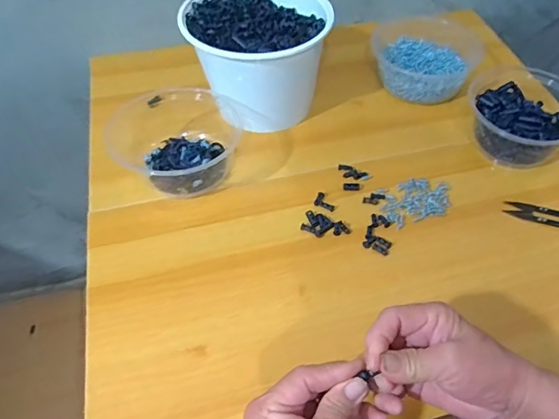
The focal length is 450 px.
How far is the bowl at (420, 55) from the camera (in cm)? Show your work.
Opposite edges: (371, 48), (483, 48)
Physical size ≈ 14.8 cm
Apparent size = 483 - 371 = 112 px
Depth = focal length × physical size / apparent size = 450 × 14.8 / 112 = 59.5 cm
